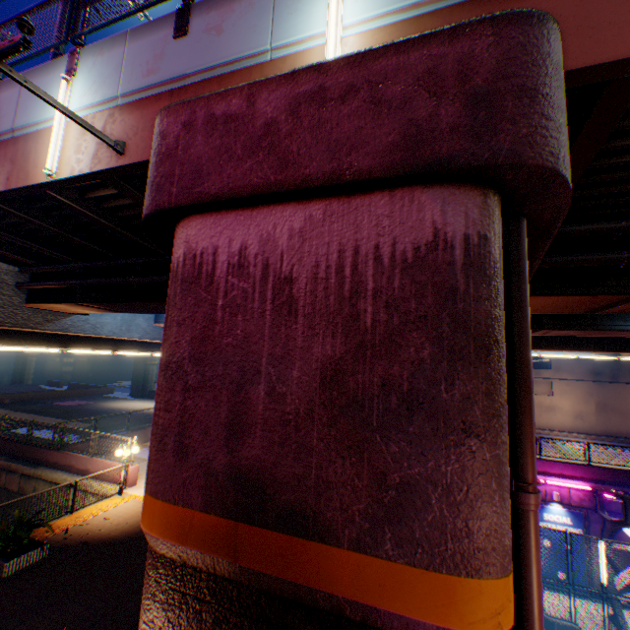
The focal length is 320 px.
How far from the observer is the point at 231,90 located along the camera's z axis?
10.8 ft

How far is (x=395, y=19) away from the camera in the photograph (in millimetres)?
3715

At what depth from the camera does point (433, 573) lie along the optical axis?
2135 mm

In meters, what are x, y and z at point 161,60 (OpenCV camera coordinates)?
(-2.41, -4.01, 4.97)

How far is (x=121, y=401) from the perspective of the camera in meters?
38.7

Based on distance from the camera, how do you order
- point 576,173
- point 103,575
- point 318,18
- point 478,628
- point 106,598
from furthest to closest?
point 103,575
point 106,598
point 576,173
point 318,18
point 478,628

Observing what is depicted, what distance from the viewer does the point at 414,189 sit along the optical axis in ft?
8.43

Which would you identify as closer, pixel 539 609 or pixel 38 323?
pixel 539 609

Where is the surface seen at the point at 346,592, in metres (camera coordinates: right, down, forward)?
(0.23, 2.02, 2.29)

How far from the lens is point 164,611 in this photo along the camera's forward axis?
282cm

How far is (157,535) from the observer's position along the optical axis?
2.90 meters

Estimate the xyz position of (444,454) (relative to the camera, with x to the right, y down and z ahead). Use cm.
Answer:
(91, 98, 222)

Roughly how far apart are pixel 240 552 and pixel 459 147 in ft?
12.1

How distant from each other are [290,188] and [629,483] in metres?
25.9

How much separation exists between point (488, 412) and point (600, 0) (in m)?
4.07

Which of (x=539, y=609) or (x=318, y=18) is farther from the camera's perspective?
(x=318, y=18)

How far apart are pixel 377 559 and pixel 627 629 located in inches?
928

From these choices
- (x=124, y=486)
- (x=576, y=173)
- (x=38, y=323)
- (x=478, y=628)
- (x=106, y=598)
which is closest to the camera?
(x=478, y=628)

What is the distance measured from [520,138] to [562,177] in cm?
43

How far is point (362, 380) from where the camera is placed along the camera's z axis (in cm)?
248

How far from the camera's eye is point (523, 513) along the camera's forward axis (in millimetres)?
2414

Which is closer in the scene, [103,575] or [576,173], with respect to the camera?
[576,173]

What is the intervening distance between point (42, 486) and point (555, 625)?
25.5m
